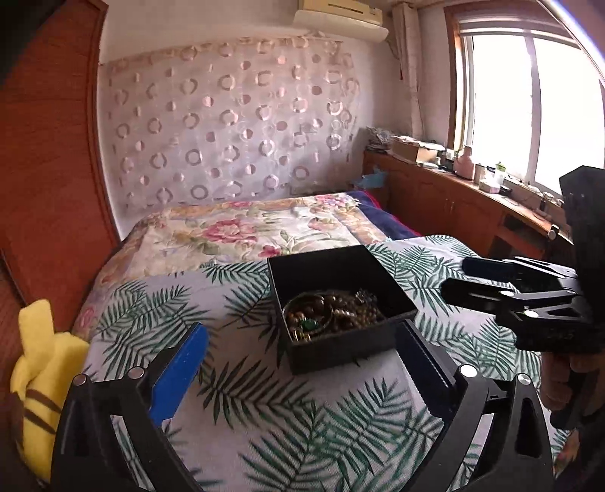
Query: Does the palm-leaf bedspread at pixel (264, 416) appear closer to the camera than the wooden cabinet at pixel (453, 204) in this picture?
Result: Yep.
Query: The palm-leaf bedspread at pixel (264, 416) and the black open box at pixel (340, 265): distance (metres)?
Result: 0.200 metres.
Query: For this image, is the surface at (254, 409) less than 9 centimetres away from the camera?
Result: Nope.
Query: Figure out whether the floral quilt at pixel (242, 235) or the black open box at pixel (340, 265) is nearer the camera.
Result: The black open box.
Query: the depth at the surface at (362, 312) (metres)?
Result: 0.239 metres.
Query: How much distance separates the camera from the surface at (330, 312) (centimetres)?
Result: 24.0 centimetres.
